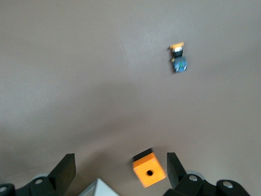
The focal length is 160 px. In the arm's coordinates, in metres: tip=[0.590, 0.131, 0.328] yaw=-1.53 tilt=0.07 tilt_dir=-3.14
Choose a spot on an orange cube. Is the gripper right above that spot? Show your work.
Orange cube: pixel (148, 173)
Where the gripper would land: (127, 98)
Gap right in the image ≈ 0.066 m
Gap up in the image ≈ -0.232 m
Image right, in the arm's axes = (cos(yaw), sin(yaw)) = (cos(-1.53), sin(-1.53)) = (0.041, -0.999)
Image up, in the arm's axes = (-sin(yaw), cos(yaw)) = (0.999, 0.041)
Move = gap right × image right + gap up × image up = 0.066 × (0.041, -0.999) + (-0.232) × (0.999, 0.041) = (-0.229, -0.075) m
Goal = tip + move = (0.590, 0.131) + (-0.229, -0.075) = (0.361, 0.056) m
Distance to move = √((-0.229)² + (-0.075)²) = 0.241 m
Lined up (within 0.02 m)? 0.241 ≥ 0.02, so no
